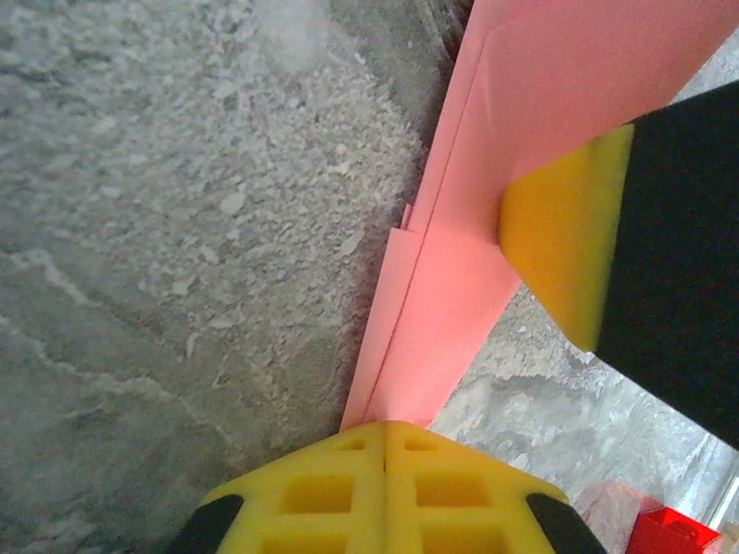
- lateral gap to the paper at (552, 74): 3.8 centimeters to the right
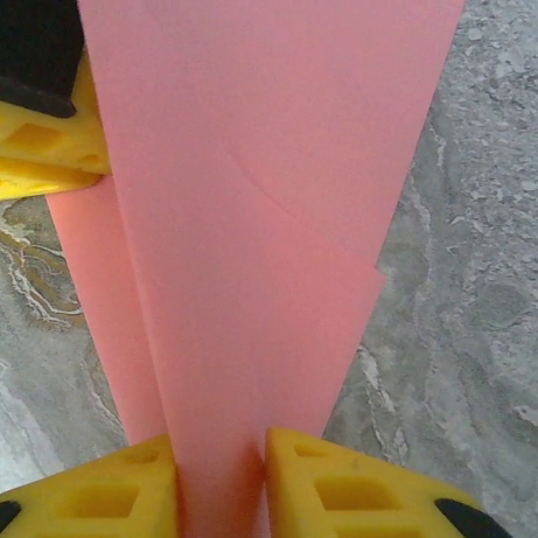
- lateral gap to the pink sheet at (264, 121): 1.1 centimeters to the right
